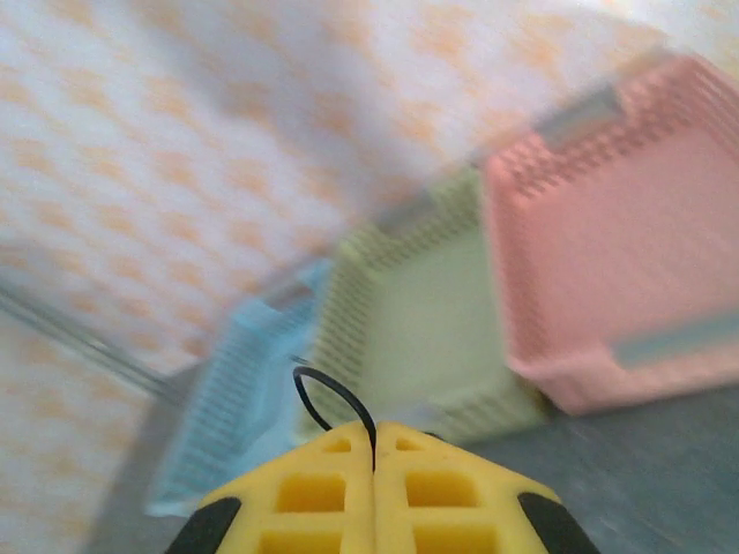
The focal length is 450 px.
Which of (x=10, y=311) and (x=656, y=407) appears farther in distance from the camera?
(x=10, y=311)

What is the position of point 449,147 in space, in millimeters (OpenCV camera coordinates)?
(87, -145, 520)

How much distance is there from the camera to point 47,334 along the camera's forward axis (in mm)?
772

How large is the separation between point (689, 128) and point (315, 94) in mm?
381

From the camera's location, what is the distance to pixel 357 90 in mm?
485

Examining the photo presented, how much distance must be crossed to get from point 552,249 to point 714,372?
0.200m

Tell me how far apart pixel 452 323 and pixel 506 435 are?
14.3cm

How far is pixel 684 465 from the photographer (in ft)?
0.928

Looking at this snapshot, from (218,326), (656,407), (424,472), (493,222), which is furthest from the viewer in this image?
(218,326)

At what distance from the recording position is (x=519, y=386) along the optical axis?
0.318 m

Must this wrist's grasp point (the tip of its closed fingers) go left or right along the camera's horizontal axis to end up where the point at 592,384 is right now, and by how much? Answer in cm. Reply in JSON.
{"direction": "right", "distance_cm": 14.9}

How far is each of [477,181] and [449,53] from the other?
0.442 feet

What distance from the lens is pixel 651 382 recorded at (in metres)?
0.298

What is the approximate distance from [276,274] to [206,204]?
0.144 meters

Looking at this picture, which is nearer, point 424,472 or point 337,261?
point 424,472

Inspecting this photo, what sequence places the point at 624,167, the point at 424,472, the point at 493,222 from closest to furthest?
the point at 424,472
the point at 493,222
the point at 624,167

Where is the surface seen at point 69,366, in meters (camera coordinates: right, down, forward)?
(-0.540, 0.165, 0.794)

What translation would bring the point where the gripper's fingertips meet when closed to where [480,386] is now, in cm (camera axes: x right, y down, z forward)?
(7.4, 4.4, 22.2)

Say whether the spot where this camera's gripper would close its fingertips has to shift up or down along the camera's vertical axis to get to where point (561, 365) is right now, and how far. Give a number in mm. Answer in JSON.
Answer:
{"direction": "down", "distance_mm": 23}

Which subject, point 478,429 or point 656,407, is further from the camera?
point 478,429

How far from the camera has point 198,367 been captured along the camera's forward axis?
32.97 inches

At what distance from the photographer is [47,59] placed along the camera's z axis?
487 mm

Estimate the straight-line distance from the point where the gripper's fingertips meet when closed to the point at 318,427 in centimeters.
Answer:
34.8

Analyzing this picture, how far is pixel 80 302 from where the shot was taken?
0.768m

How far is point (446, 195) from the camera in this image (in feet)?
1.746

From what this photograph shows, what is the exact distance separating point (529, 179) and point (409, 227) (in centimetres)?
15.3

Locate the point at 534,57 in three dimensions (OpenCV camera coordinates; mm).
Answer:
(159, -216, 447)
